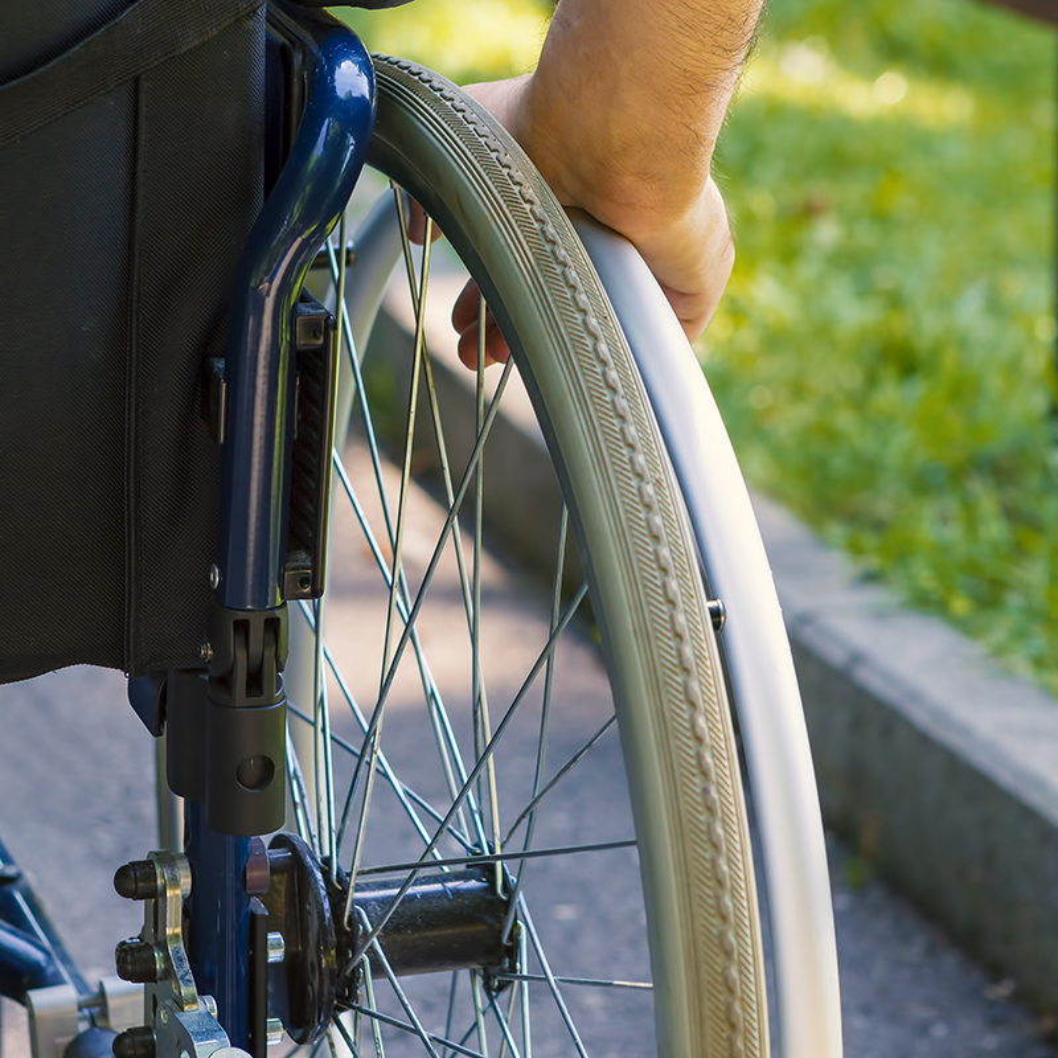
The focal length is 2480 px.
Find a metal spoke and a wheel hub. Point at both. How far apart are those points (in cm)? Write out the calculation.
Metal spoke: at (397, 556), depth ≈ 86.7 cm
Wheel hub: at (396, 947), depth ≈ 86.7 cm
Difference in the image plane ≈ 13.7 cm
Depth difference = 86.7 - 86.7 = 0.0 cm
Straight-line distance = √(difference in the image plane² + depth difference²) = √(13.7² + 0.0²) = 13.7 cm
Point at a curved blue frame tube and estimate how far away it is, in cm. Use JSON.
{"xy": [266, 441], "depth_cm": 77.0}
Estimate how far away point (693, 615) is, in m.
0.724
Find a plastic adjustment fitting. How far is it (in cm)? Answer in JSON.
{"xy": [245, 722], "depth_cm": 79.1}
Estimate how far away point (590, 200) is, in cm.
82.0
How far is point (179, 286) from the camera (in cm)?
77.5
